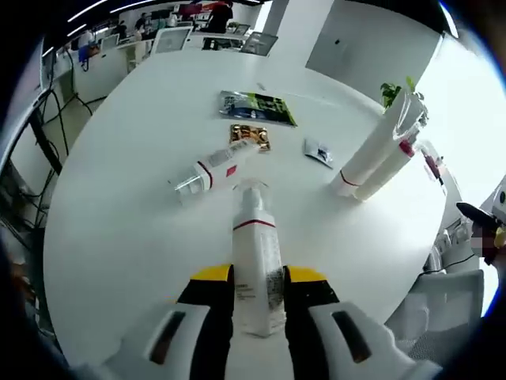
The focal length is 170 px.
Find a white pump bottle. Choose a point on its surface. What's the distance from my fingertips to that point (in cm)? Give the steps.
Where the fingertips would meet: at (252, 254), depth ≈ 12.4 cm
White pump bottle: at (257, 253), depth ≈ 10.6 cm
Forward = object depth - fingertip depth = 10.6 - 12.4 = -1.8 cm
Right of the fingertips ≈ 0.3 cm
Down from the fingertips ≈ -0.8 cm
Total distance = √(forward² + right² + down²) = √((-1.8)² + 0.3² + (-0.8)²) = 2.0 cm
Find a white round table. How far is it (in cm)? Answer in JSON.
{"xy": [118, 237], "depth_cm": 13.0}
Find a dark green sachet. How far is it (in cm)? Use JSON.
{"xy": [258, 107], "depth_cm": 32.1}
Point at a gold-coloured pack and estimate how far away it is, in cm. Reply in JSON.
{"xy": [251, 134], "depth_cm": 26.4}
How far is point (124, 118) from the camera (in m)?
0.227
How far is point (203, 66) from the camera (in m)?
0.440
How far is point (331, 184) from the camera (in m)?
0.244
